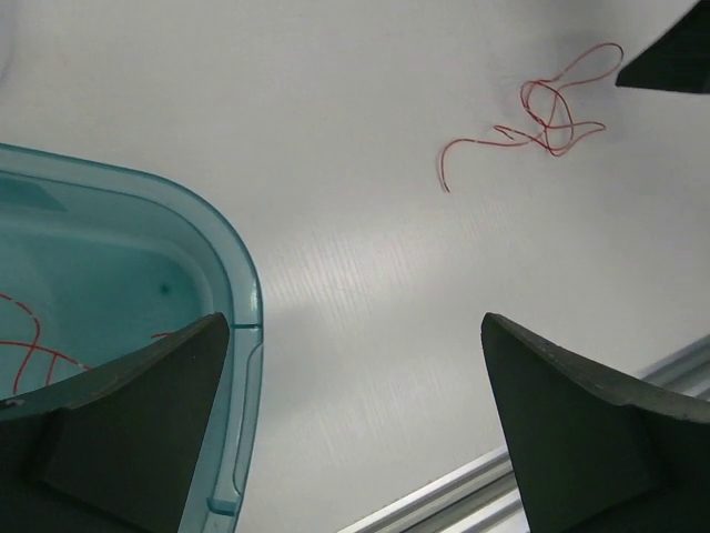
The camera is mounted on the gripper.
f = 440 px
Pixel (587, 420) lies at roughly 3.2 inches from the camera.
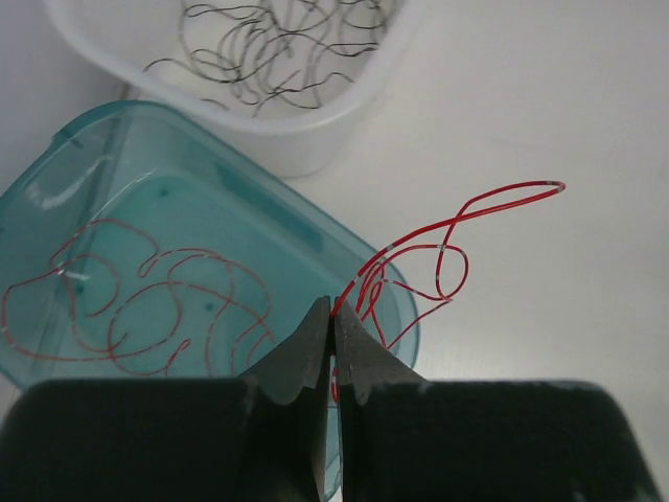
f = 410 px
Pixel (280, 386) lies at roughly 2.8 inches from the camera.
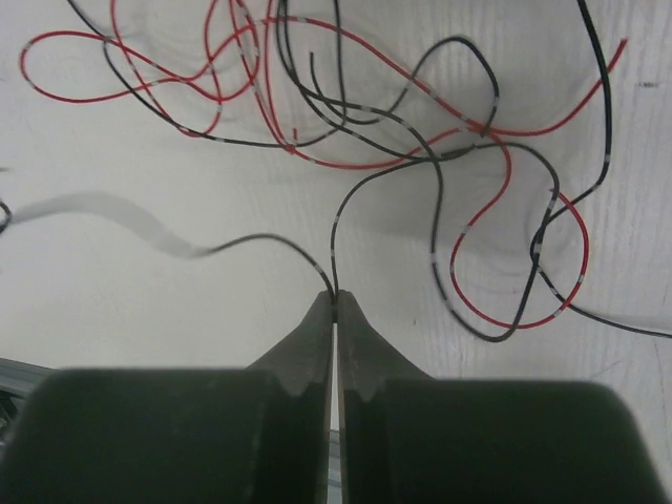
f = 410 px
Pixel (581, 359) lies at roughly 7.1 inches from the camera.
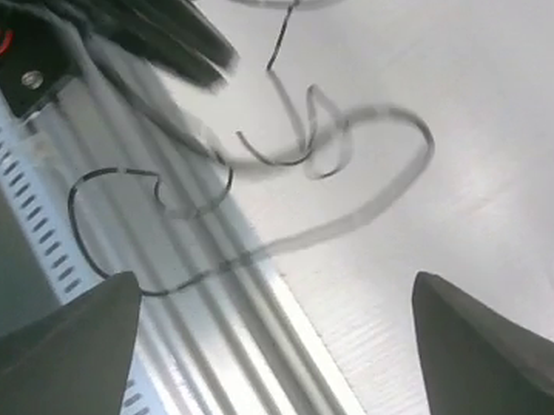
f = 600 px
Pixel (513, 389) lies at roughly 3.5 inches from the camera.
